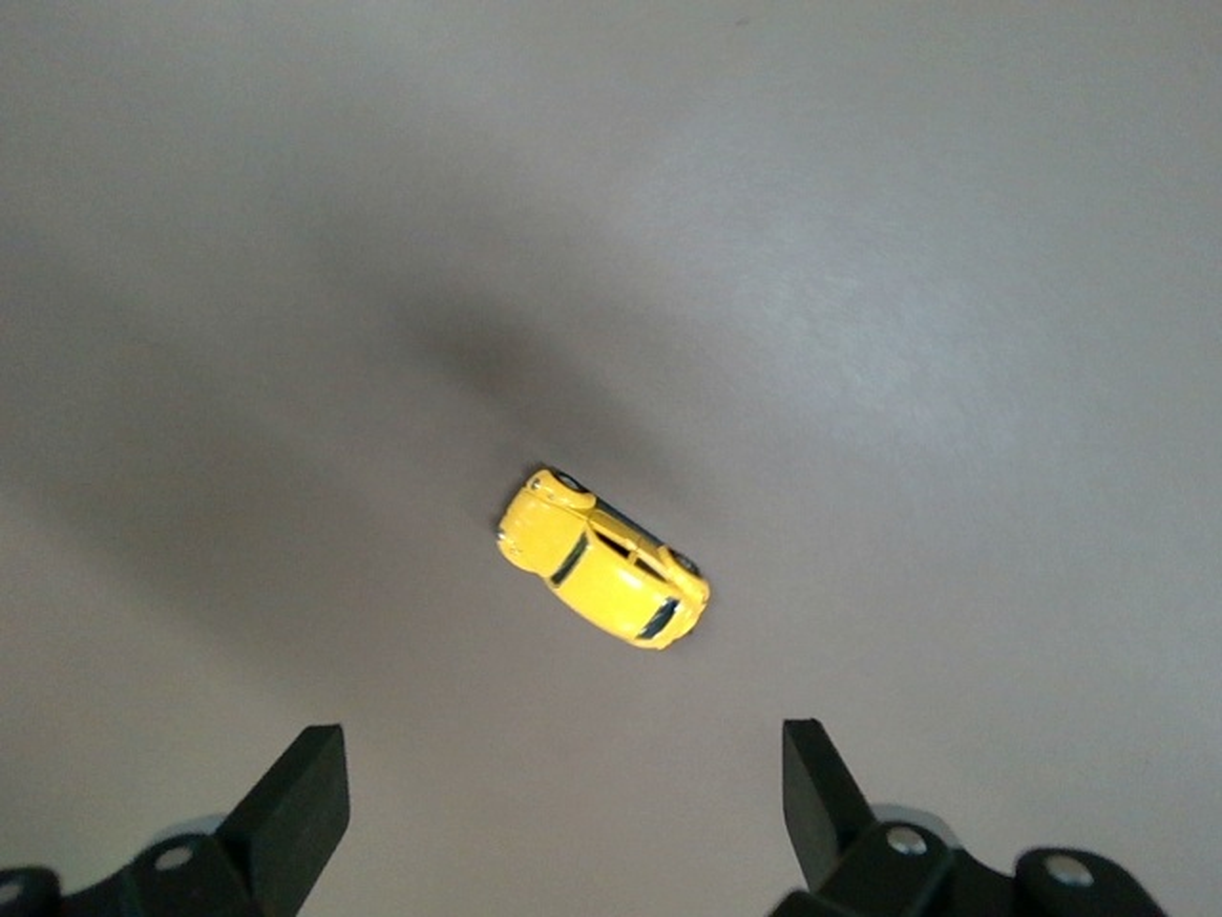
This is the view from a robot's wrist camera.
- What's the actual width across the yellow beetle car (m)? Number only.
= 0.048
